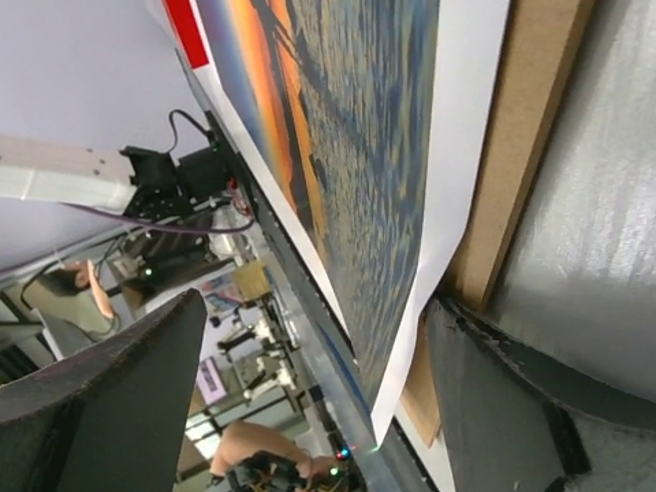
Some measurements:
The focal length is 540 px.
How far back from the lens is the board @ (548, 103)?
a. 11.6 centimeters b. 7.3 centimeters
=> b.
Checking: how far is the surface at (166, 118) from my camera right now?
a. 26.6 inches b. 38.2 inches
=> b.
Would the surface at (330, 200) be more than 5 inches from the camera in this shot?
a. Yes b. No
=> a.
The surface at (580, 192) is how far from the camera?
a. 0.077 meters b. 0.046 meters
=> a.
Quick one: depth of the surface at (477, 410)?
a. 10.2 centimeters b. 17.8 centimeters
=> a.
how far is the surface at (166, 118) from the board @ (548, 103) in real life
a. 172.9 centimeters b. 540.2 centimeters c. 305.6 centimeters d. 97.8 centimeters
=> d.
